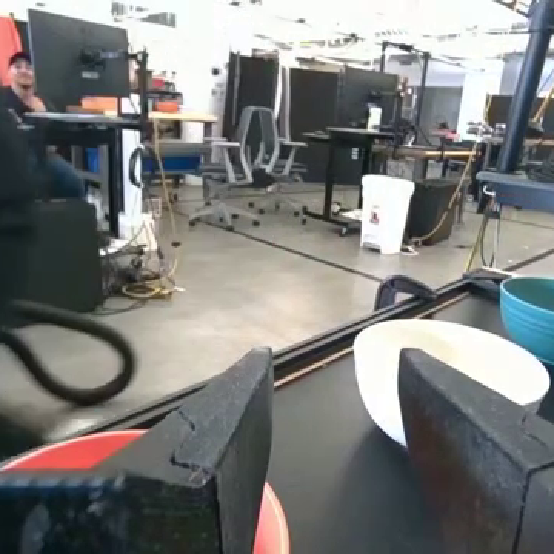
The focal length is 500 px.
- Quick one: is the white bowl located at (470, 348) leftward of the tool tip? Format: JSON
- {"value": false}
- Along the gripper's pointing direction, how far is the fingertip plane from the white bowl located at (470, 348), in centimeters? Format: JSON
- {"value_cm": 30.4}
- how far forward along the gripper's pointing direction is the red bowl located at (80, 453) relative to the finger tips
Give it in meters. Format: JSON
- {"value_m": 0.111}
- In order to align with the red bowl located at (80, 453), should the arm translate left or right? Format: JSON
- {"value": "left"}
